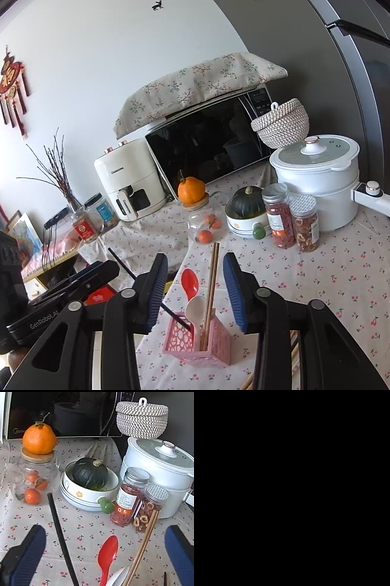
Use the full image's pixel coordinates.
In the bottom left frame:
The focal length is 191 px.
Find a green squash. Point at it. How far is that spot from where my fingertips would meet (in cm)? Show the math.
Where the fingertips would meet: at (104, 528), depth: about 13.1 cm
Green squash: at (89, 481), depth: about 47.8 cm
Ahead = object depth - fingertip depth = 47.8 - 13.1 = 34.7 cm
Right of the fingertips: about -3.7 cm
Down from the fingertips: about -2.7 cm
Total distance = sqrt(ahead^2 + right^2 + down^2) = sqrt(34.7^2 + (-3.7)^2 + (-2.7)^2) = 35.0 cm
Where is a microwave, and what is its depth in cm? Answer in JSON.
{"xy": [66, 398], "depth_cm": 52.0}
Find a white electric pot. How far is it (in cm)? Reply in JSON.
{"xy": [159, 475], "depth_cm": 45.8}
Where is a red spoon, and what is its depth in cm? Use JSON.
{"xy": [105, 568], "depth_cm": 21.9}
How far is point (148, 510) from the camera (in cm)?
44.4
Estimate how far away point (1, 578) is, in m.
0.063
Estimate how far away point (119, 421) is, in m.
0.570
